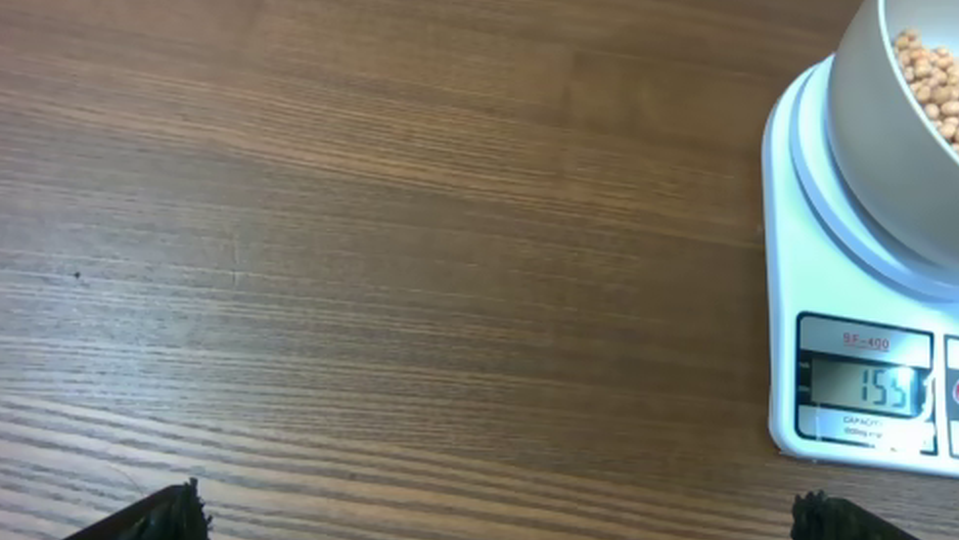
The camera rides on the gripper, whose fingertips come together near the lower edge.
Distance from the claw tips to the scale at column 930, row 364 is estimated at 26.4 cm.
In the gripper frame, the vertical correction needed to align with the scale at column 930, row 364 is 7.8 cm down.
